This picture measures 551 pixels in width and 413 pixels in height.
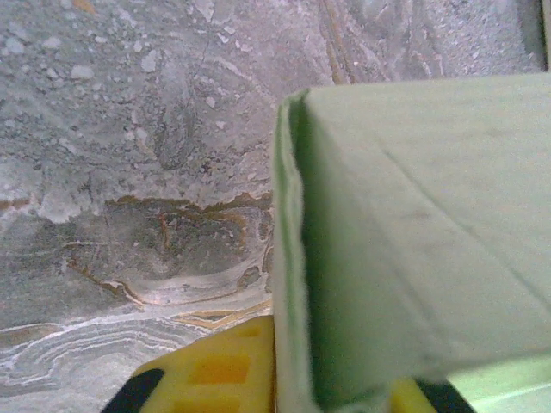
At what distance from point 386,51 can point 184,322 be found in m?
0.118

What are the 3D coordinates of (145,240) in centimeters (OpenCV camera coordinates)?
(-3.9, 1.0, 9.7)

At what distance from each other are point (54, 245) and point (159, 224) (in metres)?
0.026

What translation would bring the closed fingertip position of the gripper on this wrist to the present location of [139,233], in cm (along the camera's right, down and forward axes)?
(-4.1, -2.7, 0.3)

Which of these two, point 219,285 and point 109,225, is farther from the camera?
point 219,285

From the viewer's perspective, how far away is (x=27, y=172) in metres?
0.078

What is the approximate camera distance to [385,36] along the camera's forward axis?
0.119 meters

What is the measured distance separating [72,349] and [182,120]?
0.072 meters

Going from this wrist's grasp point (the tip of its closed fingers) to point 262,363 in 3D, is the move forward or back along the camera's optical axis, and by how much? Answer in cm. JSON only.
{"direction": "back", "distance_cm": 2.8}

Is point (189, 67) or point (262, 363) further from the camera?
point (189, 67)

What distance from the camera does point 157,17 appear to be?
0.083 meters

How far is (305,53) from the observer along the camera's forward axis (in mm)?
106

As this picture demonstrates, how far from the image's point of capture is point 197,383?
0.197ft

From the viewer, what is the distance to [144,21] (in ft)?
0.267

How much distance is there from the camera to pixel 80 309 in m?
0.093

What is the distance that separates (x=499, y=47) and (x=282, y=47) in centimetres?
11.7

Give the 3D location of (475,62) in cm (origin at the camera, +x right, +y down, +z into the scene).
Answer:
(8.7, -6.4, 14.9)

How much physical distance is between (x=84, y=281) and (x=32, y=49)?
0.058 meters

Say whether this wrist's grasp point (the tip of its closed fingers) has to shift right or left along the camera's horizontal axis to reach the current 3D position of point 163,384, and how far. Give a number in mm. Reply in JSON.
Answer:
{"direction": "left", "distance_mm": 22}

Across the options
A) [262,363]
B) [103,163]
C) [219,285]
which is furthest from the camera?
[219,285]

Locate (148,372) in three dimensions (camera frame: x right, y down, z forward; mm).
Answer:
(-24, 31, 62)

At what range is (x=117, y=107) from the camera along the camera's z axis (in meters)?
0.084

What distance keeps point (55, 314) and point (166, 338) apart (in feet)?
0.110

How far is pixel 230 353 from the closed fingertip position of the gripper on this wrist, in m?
0.026

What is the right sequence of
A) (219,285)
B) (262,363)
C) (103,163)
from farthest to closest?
(219,285)
(103,163)
(262,363)

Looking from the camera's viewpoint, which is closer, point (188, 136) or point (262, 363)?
point (262, 363)

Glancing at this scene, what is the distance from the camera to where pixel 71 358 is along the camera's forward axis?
0.096 m
